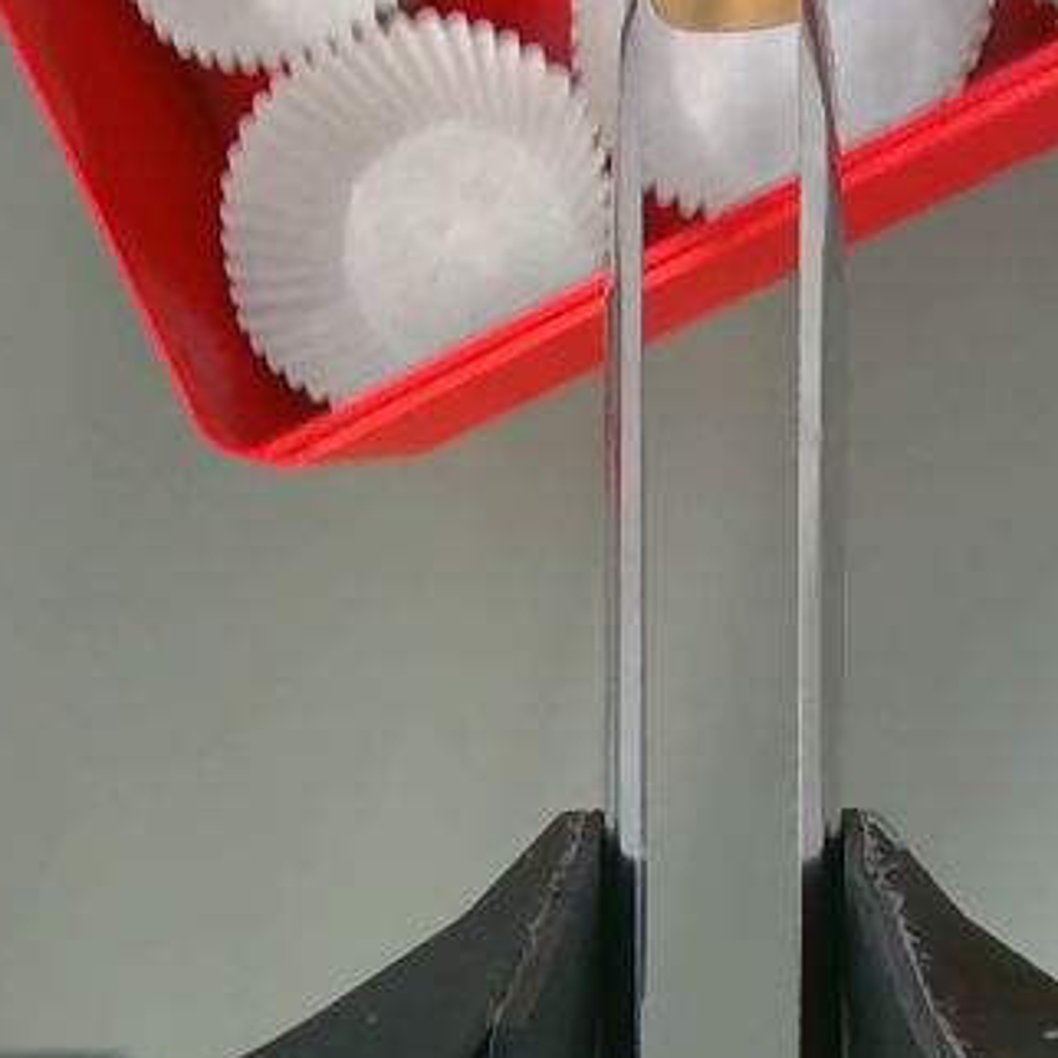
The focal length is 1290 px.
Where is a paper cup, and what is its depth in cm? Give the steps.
Position in the image: (415, 185)
Edges: (229, 278), (579, 103)
Apparent size = sqrt((579 - 229)^2 + (278 - 103)^2) = 391 px
Actual size ≈ 7.6 cm
Depth = focal length * actual size / apparent size = 1290 * 7.6 / 391 = 25.1 cm
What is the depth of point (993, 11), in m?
0.236
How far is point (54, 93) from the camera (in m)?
0.219
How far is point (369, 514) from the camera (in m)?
0.291
